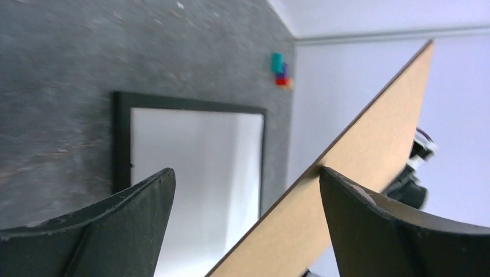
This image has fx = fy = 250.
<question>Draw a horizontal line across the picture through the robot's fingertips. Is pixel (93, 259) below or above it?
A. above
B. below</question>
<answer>B. below</answer>
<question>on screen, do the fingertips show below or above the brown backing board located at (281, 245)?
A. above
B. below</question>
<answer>A. above</answer>
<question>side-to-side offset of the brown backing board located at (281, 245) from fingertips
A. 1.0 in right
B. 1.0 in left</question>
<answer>A. 1.0 in right</answer>
